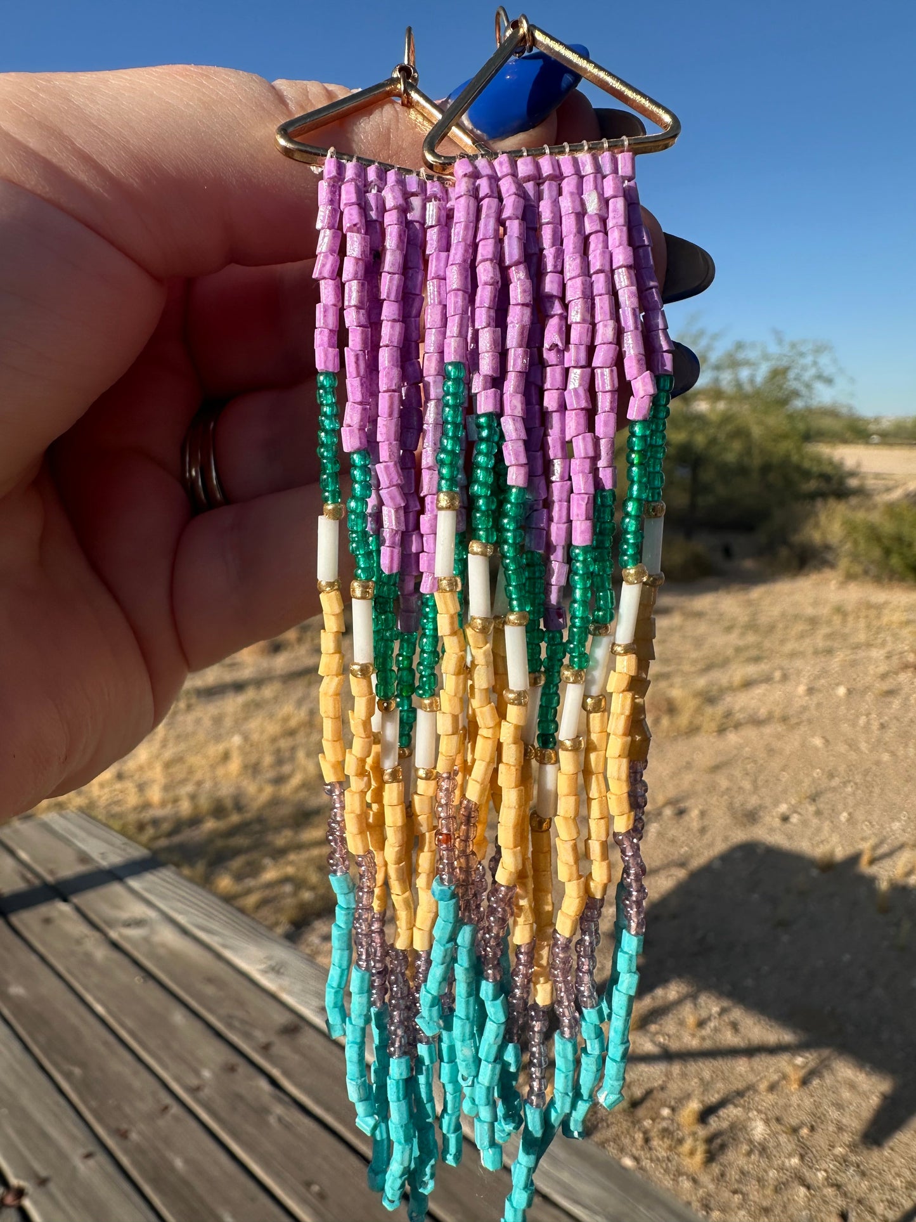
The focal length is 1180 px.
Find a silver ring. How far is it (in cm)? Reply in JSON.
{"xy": [203, 461], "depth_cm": 17.5}
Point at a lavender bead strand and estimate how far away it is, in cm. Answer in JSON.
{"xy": [552, 389], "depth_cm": 12.7}
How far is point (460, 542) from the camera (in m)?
0.130
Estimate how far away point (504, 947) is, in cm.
13.8
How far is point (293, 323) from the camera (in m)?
0.167
